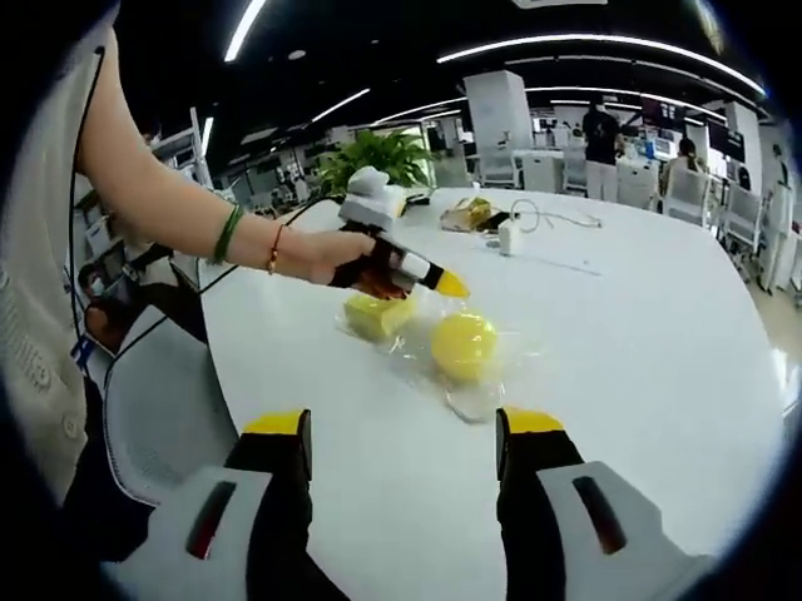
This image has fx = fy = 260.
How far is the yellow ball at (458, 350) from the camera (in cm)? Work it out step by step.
True span ≈ 7.9 cm
Endpoints: (445, 375), (478, 316)
Apparent span = sqrt((478 - 445)^2 + (375 - 316)^2) = 68 px
Distance = focal length * true span / apparent span = 260 * 7.9 / 68 = 30.2 cm
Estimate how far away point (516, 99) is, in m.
3.74
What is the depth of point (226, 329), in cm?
50.3
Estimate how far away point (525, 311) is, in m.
0.36
